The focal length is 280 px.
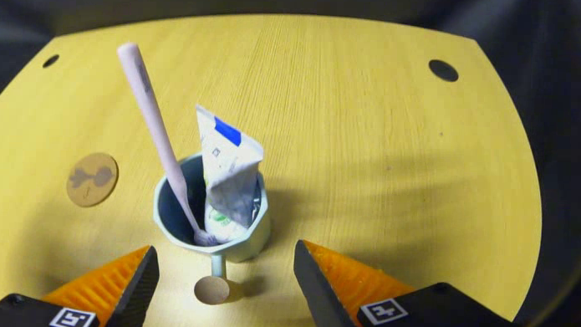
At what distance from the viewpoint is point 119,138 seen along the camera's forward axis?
0.326m

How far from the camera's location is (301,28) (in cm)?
45.2

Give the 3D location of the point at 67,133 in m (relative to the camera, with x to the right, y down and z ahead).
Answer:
(-0.363, -0.048, 0.327)

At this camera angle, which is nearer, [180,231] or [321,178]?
[180,231]

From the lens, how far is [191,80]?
1.251 ft

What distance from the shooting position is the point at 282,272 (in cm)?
24.7

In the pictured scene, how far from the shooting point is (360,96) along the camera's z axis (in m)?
0.362

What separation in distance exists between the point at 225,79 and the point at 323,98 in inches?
6.02

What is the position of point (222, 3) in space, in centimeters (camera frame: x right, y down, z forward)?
(-12.0, -36.8, 44.5)

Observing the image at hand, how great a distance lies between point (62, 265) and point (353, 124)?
0.429 metres

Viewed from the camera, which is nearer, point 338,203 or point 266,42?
point 338,203

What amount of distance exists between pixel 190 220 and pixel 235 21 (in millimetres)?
472

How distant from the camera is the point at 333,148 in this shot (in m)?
0.319

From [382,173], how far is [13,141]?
25.20 inches

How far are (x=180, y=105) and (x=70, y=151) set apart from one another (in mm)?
198

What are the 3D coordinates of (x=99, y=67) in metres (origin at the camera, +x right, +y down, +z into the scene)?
(-0.383, -0.220, 0.411)

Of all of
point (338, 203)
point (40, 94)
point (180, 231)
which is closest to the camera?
point (180, 231)

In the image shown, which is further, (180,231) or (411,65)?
(411,65)

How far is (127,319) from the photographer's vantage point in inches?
3.00

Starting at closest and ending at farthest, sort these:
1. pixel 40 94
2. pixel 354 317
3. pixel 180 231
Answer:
1. pixel 354 317
2. pixel 180 231
3. pixel 40 94

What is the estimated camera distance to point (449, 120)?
1.115 feet

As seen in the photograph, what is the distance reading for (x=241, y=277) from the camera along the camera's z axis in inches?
9.58

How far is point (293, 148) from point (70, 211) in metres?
0.309
